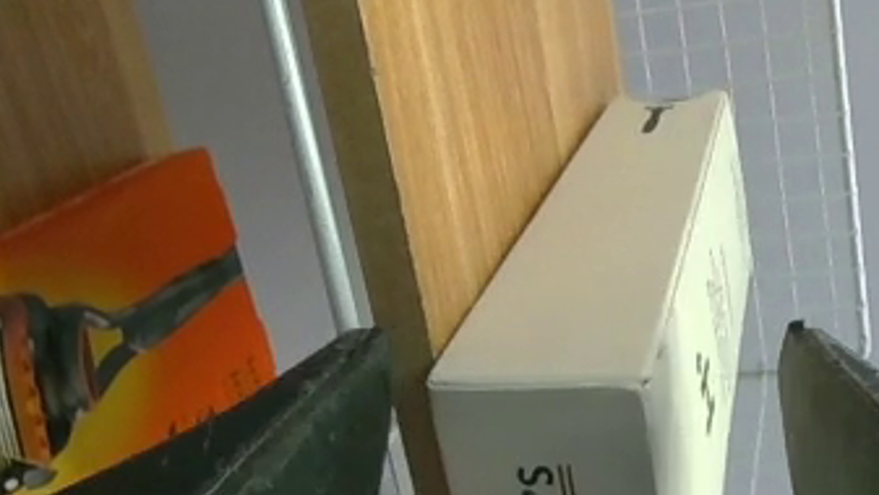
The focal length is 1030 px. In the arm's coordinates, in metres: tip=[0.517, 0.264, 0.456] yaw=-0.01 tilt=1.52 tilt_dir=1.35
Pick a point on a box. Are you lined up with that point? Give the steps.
Box: pixel (582, 386)
Where the gripper would land if lowered vertically: (569, 343)
Gap right in the image: about 0.003 m
Gap up in the image: about -0.005 m
Image right, in the arm's axes = (cos(yaw), sin(yaw)) = (cos(-0.01), sin(-0.01)) = (1.000, -0.010)
Image up, in the arm's axes = (-sin(yaw), cos(yaw)) = (0.010, 1.000)
Move = gap right * image right + gap up * image up = 0.003 * (1.000, -0.010) + (-0.005) * (0.010, 1.000) = (0.003, -0.005) m
New position = tip + move = (0.517, 0.264) + (0.003, -0.005) = (0.520, 0.259) m
Distance to move = sqrt(0.003^2 + (-0.005)^2) = 0.006 m
Lined up (within 0.02 m)? 0.006 < 0.02, so yes
